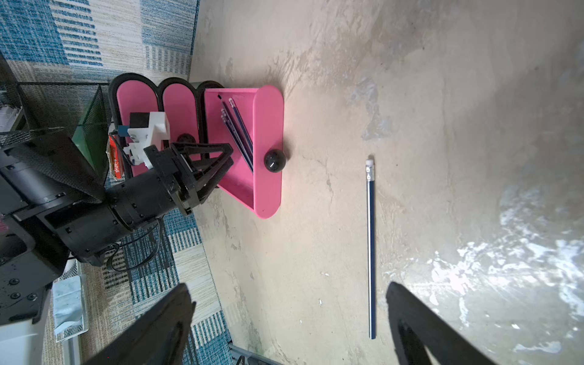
Let me know the depth of the spot at (174,138). Round it. Answer in a sentence.

The spot at (174,138) sits about 36 cm away.

Can you tell how far the spot at (249,229) is from the camera? Round it. Answer in a sentence.

The depth is 45 cm.

please estimate depth for the spot at (139,103)
Round it. Tell me briefly.

31 cm, roughly.

